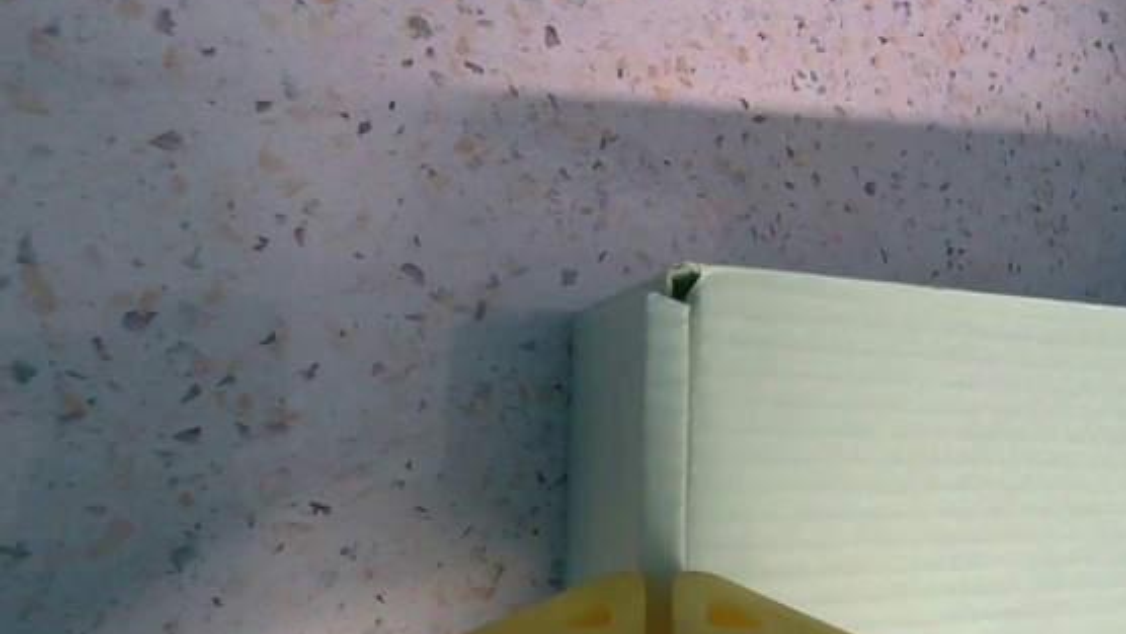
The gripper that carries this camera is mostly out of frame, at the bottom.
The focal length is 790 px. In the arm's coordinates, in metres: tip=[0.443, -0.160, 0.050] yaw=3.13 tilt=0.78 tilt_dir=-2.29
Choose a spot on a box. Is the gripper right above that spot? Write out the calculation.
Box: at (1033, 495)
Where the gripper would land: (530, 559)
Gap right in the image ≈ 0.059 m
Gap up in the image ≈ 0.012 m
Image right, in the arm's axes = (cos(yaw), sin(yaw)) = (cos(3.13), sin(3.13)) = (-1.000, 0.012)
Image up, in the arm's axes = (-sin(yaw), cos(yaw)) = (-0.012, -1.000)
Move = gap right × image right + gap up × image up = 0.059 × (-1.000, 0.012) + 0.012 × (-0.012, -1.000) = (-0.059, -0.011) m
Target = tip + move = (0.443, -0.160) + (-0.059, -0.011) = (0.384, -0.171) m
Distance to move = √((-0.059)² + (-0.011)²) = 0.060 m
Lined up (within 0.02 m)? 0.060 ≥ 0.02, so no
